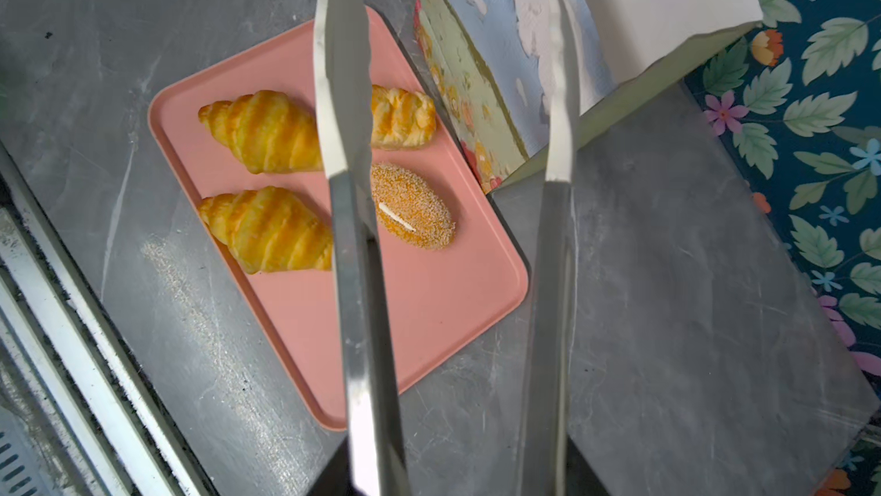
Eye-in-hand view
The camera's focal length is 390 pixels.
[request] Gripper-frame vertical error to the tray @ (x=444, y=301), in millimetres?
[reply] 180 millimetres down.
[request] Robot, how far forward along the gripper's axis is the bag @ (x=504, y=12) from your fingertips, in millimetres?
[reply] 244 millimetres.
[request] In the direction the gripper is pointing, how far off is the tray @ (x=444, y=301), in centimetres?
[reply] 29.6 centimetres.
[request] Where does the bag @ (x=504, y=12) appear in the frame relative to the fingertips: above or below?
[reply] Above.
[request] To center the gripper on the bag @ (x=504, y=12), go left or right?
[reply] Right.
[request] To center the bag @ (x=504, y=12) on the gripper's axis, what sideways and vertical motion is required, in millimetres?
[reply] 38 millimetres right / 90 millimetres up.
